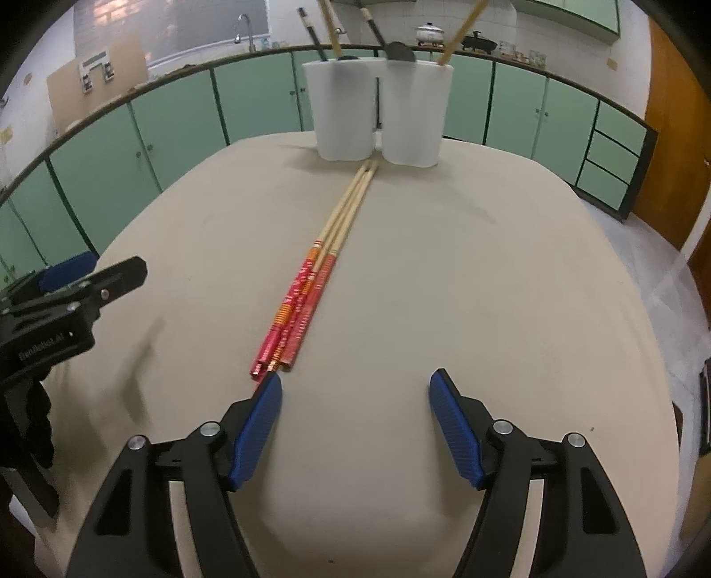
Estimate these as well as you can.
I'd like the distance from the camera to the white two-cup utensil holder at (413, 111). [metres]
0.216 m.
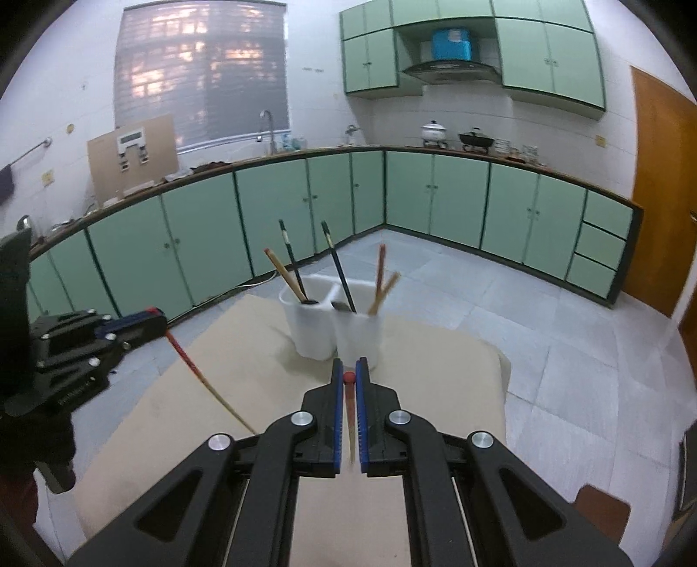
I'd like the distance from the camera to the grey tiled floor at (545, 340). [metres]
1.100 m.
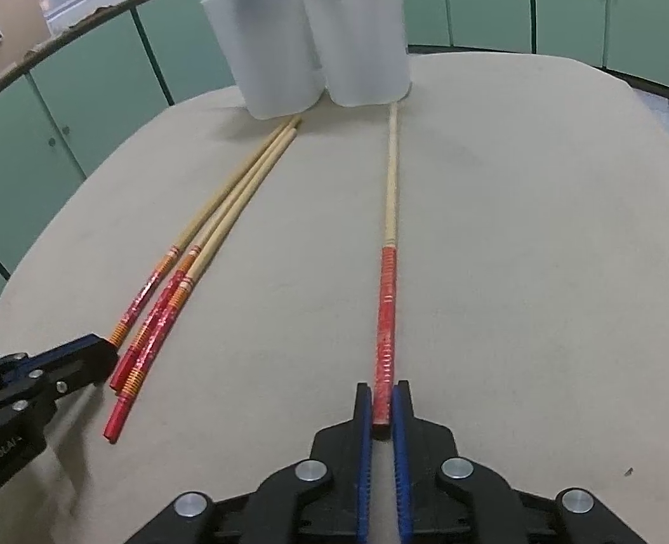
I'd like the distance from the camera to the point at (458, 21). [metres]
1.696 m.
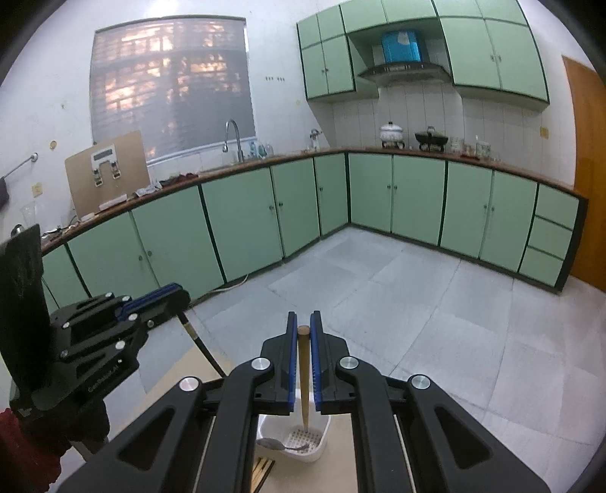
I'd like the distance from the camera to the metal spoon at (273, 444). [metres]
0.186 m.
